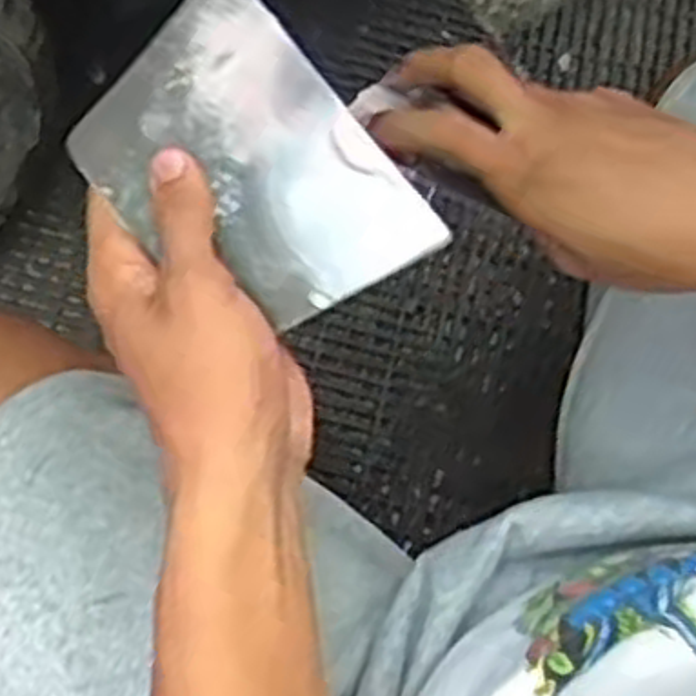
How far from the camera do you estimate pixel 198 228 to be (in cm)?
42.7

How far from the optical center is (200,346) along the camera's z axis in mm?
410

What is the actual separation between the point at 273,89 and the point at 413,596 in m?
0.27

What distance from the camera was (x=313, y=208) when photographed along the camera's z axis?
1.445ft

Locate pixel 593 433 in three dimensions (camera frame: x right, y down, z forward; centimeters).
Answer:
(13.9, 4.6, 68.4)

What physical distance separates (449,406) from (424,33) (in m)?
0.35

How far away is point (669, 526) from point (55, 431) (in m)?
0.30

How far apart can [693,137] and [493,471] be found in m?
0.51

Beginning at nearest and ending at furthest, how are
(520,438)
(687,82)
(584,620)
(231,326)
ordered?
(231,326), (584,620), (687,82), (520,438)

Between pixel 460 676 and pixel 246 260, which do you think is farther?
pixel 460 676

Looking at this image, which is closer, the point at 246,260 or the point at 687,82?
the point at 246,260

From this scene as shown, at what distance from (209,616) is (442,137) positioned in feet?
0.71

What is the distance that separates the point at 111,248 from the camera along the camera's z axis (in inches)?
17.45

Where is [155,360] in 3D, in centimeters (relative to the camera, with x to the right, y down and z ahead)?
(-7.1, 0.4, 41.9)

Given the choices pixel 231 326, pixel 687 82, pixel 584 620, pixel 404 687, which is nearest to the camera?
pixel 231 326

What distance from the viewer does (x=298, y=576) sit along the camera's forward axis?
43.0 centimetres

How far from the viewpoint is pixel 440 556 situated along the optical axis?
23.40 inches

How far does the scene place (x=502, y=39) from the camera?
3.531ft

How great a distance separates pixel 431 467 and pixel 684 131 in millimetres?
515

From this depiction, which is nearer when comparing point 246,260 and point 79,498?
point 246,260

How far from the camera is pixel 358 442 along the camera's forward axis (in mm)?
977

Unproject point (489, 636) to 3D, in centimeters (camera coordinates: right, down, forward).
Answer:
(6.1, 12.6, 54.5)

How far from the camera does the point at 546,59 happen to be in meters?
1.08
